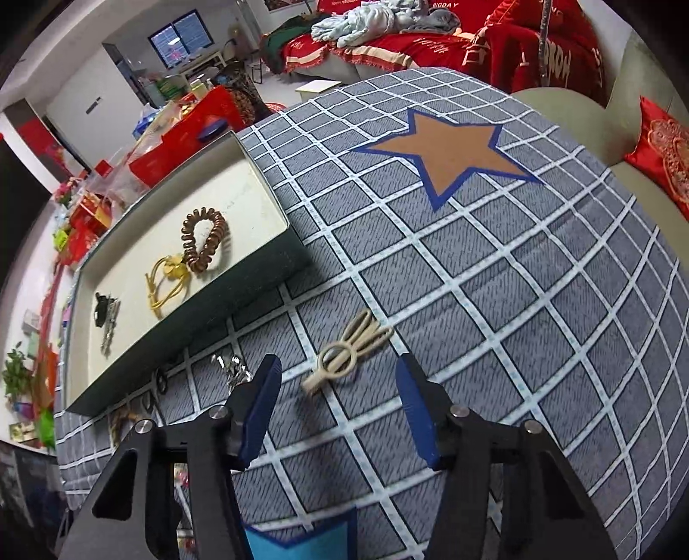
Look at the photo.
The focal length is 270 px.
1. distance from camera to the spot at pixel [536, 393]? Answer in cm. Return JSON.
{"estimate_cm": 9.9}
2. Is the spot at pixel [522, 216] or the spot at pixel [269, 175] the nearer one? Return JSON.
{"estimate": "spot at pixel [522, 216]"}
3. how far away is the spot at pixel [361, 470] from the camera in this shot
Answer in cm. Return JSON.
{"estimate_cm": 10.7}
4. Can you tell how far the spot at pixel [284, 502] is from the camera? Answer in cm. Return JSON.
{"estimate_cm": 10.6}
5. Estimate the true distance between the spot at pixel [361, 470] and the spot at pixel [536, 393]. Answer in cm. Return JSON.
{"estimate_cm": 9.6}
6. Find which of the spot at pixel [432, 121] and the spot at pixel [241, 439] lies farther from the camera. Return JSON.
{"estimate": "spot at pixel [432, 121]"}
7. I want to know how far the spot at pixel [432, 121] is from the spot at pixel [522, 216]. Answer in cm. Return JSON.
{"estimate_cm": 14.1}
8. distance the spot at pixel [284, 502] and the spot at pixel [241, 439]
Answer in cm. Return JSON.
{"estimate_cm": 7.7}
